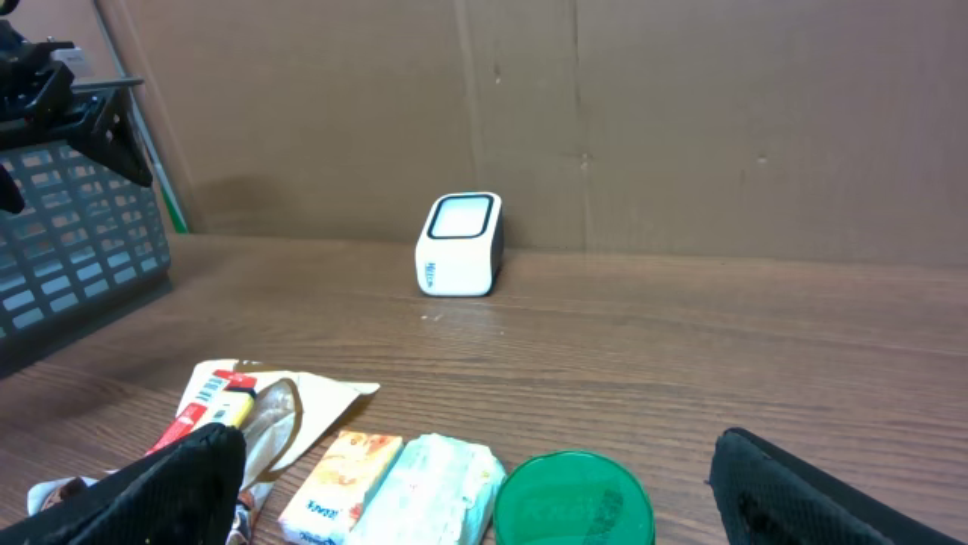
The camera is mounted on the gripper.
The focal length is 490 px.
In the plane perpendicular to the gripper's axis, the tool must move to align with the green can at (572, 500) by 0.04m to the right and 0.10m down.
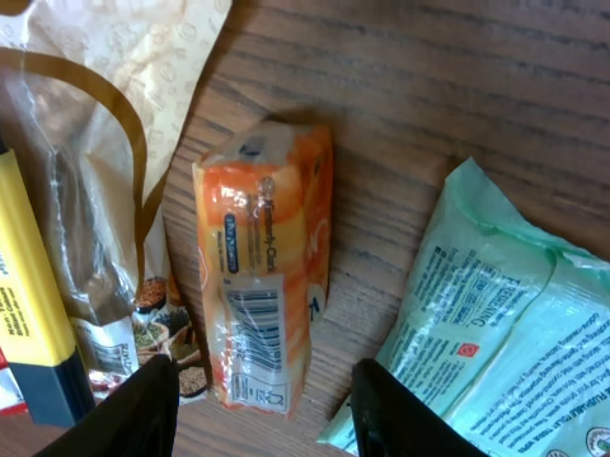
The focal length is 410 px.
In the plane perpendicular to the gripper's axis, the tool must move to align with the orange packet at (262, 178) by 0.00m to the left and 0.04m up.
